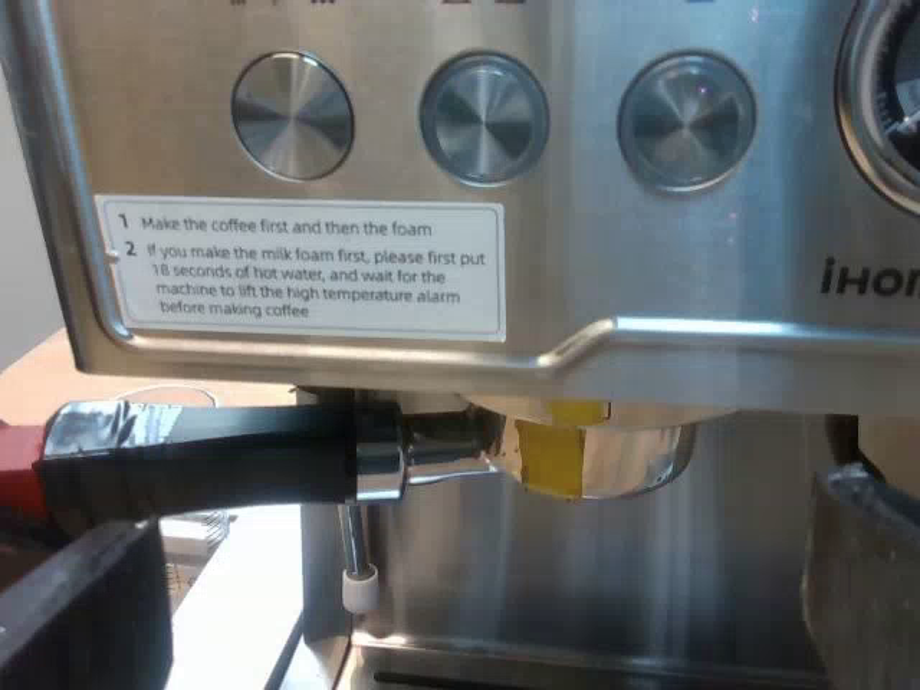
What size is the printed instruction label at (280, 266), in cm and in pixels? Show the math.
Actual span ≈ 7.0 cm
Endpoints: (112, 263), (503, 272)
Apparent span = sqrt((503 - 112)^2 + (272 - 263)^2) = 391 px
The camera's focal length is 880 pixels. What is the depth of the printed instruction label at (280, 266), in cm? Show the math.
Distance from the camera = focal length * actual span / apparent span = 880 * 7.0 / 391 = 15.8 cm
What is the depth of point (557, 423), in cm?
18.2
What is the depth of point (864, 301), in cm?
14.3
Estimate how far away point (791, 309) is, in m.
0.14
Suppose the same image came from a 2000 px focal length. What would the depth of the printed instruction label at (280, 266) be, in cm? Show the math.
Distance from the camera = focal length * actual span / apparent span = 2000 * 7.0 / 391 = 35.8 cm
